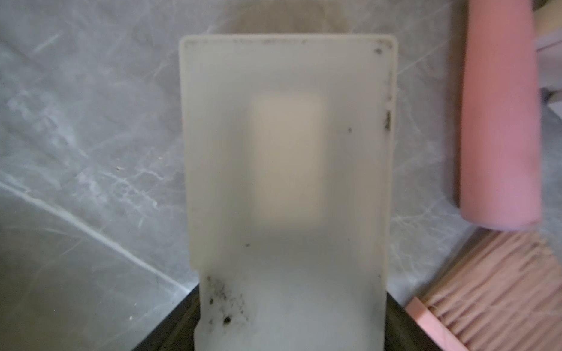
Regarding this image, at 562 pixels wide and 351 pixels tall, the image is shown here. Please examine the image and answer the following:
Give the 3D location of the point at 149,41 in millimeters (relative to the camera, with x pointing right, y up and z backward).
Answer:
(-59, 56, -92)

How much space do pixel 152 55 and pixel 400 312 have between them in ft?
0.468

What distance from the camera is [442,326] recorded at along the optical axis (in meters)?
0.102

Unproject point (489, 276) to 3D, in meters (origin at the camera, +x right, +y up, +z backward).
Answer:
(0.106, -0.048, -0.102)

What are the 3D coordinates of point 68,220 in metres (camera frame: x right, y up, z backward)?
(-0.105, -0.021, -0.100)

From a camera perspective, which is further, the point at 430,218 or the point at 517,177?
the point at 430,218

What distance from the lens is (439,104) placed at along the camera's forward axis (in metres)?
0.097

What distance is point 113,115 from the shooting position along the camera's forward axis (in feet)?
0.312

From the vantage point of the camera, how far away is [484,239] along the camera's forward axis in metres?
0.103

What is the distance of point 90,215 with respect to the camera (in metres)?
0.100

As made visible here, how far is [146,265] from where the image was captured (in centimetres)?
10.3

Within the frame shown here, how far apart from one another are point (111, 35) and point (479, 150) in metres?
0.169

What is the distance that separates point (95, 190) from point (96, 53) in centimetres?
5.9

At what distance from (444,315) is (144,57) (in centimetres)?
18.9

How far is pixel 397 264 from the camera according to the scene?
10.6 cm

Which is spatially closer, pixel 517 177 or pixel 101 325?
pixel 517 177

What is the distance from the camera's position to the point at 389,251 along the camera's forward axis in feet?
0.335

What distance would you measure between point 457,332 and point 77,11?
23.2 centimetres

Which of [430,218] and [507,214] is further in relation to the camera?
[430,218]

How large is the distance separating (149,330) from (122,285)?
2.7 cm

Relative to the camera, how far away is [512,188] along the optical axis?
8.1 centimetres
